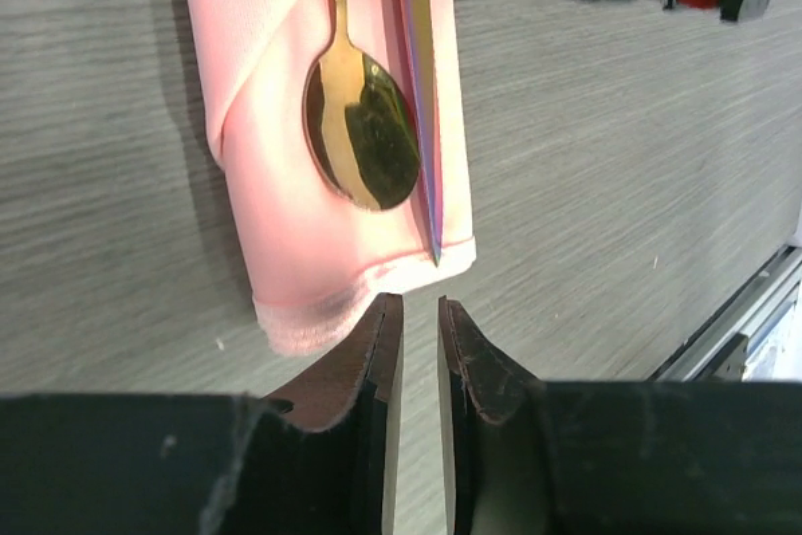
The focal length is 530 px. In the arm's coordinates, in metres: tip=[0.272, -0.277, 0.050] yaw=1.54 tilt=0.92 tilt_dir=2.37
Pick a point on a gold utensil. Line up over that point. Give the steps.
Gold utensil: pixel (358, 124)
Where the gripper would land: (370, 288)
Error right in the image ≈ -0.005 m
Error up in the image ≈ 0.051 m
Image right, in the arm's axes = (cos(yaw), sin(yaw)) = (cos(1.54), sin(1.54)) = (0.031, 1.000)
Image up, in the arm's axes = (-sin(yaw), cos(yaw)) = (-1.000, 0.031)
Move = error right · image right + error up · image up = -0.005 · (0.031, 1.000) + 0.051 · (-1.000, 0.031) = (-0.051, -0.003) m
Goal = tip + move = (0.272, -0.277) + (-0.051, -0.003) = (0.221, -0.280) m
Length of the move = √((-0.051)² + (-0.003)²) = 0.051 m
Lined up before the move (within 0.02 m)? 0.051 ≥ 0.02, so no
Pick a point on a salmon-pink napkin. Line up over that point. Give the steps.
Salmon-pink napkin: pixel (319, 255)
Where the gripper would land: (370, 288)
Error right in the image ≈ -0.017 m
Error up in the image ≈ 0.013 m
Image right, in the arm's axes = (cos(yaw), sin(yaw)) = (cos(1.54), sin(1.54)) = (0.031, 1.000)
Image up, in the arm's axes = (-sin(yaw), cos(yaw)) = (-1.000, 0.031)
Move = error right · image right + error up · image up = -0.017 · (0.031, 1.000) + 0.013 · (-1.000, 0.031) = (-0.014, -0.017) m
Goal = tip + move = (0.272, -0.277) + (-0.014, -0.017) = (0.258, -0.294) m
Length of the move = √((-0.014)² + (-0.017)²) = 0.022 m
Lined up before the move (within 0.02 m)? 0.022 ≥ 0.02, so no
